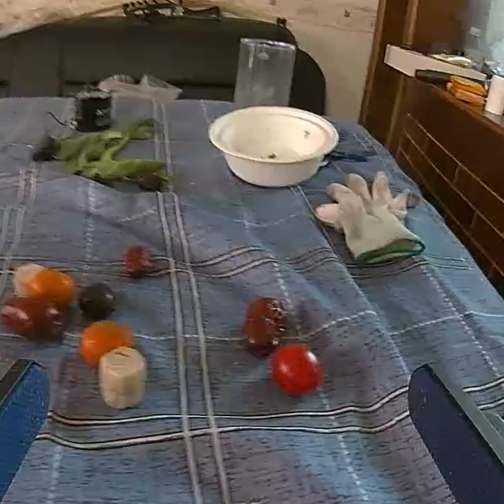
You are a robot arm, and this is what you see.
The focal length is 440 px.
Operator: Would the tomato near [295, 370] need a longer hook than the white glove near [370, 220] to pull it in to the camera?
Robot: No.
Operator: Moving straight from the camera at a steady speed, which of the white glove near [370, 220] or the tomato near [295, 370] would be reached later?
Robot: The white glove.
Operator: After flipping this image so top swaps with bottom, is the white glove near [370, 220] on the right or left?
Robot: Right.
